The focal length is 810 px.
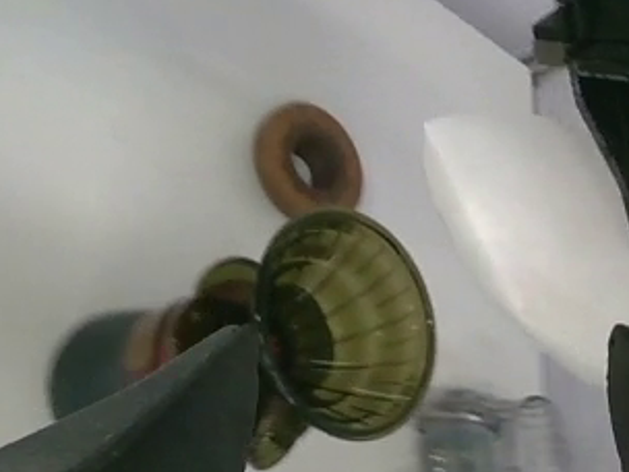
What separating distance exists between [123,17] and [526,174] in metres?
0.418

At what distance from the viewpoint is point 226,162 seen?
2.001 ft

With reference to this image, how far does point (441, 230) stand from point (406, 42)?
19.2 cm

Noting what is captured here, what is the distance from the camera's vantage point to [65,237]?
516 millimetres

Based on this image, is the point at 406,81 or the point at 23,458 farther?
the point at 406,81

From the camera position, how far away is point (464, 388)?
0.714 metres

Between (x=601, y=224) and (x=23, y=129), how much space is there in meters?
0.384

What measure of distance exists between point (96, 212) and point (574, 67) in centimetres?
39.5

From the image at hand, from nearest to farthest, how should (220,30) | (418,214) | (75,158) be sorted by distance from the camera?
(75,158)
(220,30)
(418,214)

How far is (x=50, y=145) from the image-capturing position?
52.6 cm

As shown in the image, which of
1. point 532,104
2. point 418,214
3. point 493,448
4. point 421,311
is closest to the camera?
point 421,311

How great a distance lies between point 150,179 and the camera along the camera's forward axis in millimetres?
564

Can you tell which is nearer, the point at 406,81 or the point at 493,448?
the point at 493,448

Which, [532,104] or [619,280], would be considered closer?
[619,280]

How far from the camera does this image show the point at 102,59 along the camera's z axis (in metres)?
0.566

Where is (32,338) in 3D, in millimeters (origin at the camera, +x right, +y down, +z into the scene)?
(-158, 58, 486)

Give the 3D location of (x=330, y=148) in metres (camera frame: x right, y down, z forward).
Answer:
(0.014, -0.070, 0.651)

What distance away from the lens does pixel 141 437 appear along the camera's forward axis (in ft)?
0.318

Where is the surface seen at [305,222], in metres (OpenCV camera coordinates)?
(-0.003, -0.006, 0.363)

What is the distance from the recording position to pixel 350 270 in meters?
0.400

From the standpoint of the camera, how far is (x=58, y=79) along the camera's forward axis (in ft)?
1.779

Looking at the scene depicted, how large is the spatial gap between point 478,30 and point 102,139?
0.532 metres

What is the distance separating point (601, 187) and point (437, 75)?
1.926 ft
